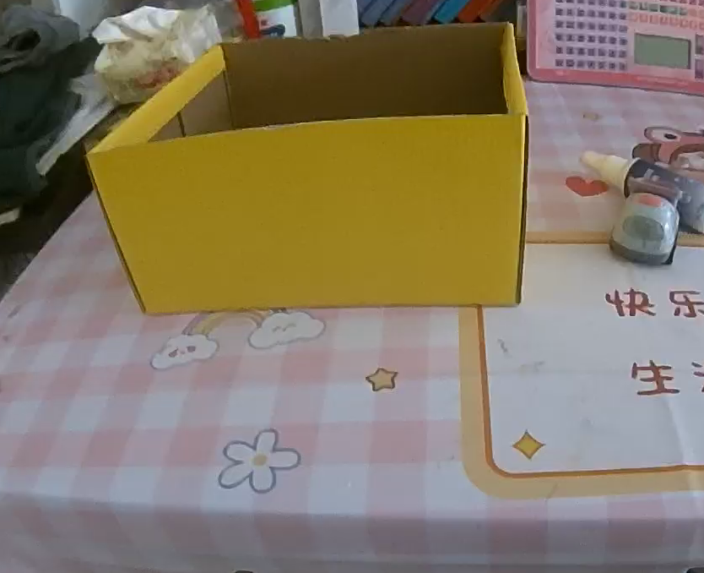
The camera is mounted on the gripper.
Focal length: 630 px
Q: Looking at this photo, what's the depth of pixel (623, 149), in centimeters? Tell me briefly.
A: In camera coordinates, pixel (623, 149) has a depth of 52.7 centimeters.
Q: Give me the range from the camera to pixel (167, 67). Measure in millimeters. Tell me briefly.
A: Along the camera's viewing axis, pixel (167, 67) is 601 millimeters out.
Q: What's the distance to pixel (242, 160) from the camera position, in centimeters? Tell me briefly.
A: The estimated depth of pixel (242, 160) from the camera is 32.8 centimeters.
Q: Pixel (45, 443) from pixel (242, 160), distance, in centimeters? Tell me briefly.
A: The real-world distance between pixel (45, 443) and pixel (242, 160) is approximately 19.2 centimeters.
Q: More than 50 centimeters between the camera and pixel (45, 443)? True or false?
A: false
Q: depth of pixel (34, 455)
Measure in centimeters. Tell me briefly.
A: The depth of pixel (34, 455) is 32.3 centimeters.
